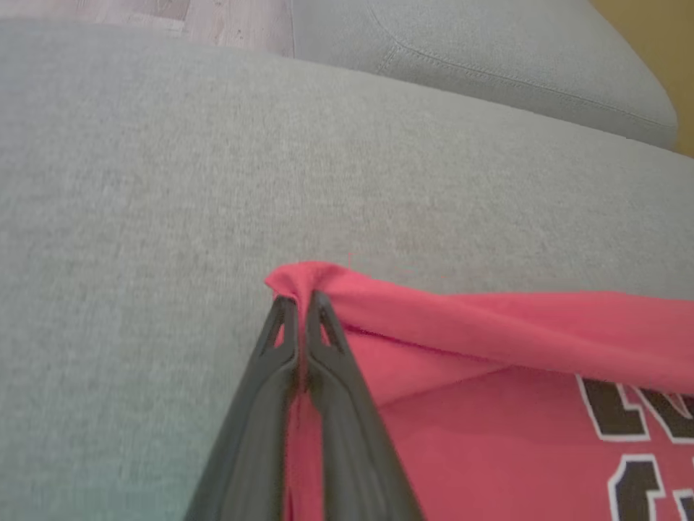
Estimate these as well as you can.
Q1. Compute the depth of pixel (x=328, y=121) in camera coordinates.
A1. Approx. 8.8 inches.

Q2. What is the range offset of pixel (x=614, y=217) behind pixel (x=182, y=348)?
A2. Approx. 5.3 inches.

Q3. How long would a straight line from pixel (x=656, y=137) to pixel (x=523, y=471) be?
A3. Approx. 25.4 inches.

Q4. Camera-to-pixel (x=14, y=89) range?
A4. Approx. 6.6 inches.

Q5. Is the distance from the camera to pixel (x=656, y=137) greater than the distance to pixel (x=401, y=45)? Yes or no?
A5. Yes.

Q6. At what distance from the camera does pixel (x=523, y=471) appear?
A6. Approx. 5.4 inches.

